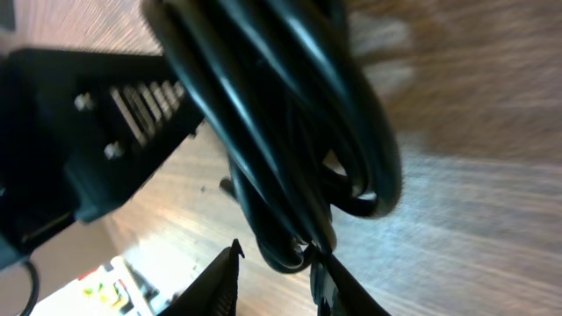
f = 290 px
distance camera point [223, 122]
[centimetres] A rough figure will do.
7 centimetres.
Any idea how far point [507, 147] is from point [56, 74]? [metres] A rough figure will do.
0.15 metres.
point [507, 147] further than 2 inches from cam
Yes.
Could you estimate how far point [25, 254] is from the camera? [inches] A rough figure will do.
3 inches.
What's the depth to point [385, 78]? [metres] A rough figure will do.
0.10 metres.
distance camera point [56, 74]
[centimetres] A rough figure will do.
10 centimetres.
